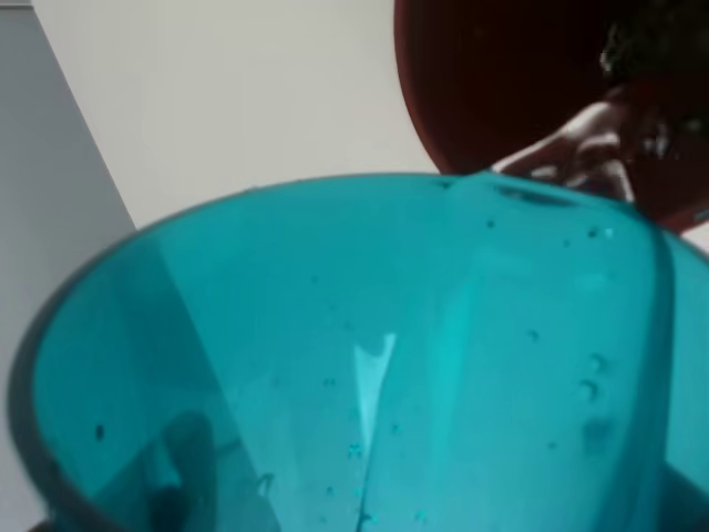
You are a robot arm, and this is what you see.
Report the depth value at the surface at (142,165).
A) 1.661 m
B) 0.429 m
C) 0.844 m
D) 0.218 m
B
Report the depth value at the surface at (232,113).
A) 0.649 m
B) 0.180 m
C) 0.342 m
D) 1.234 m
C
Report the depth value at the surface at (123,38).
A) 0.231 m
B) 0.133 m
C) 0.401 m
D) 0.695 m
C
Report the depth value at the surface at (16,28).
A) 0.505 m
B) 0.748 m
A
Report the depth value at the surface at (388,29).
A) 0.252 m
B) 0.129 m
C) 0.958 m
D) 0.492 m
A
Report the depth value at the surface at (18,309).
A) 0.271 m
B) 0.461 m
B
Give the 3D distance separating the surface at (16,28) and the surface at (142,165).
A) 0.319 m
B) 0.101 m
C) 0.179 m
C
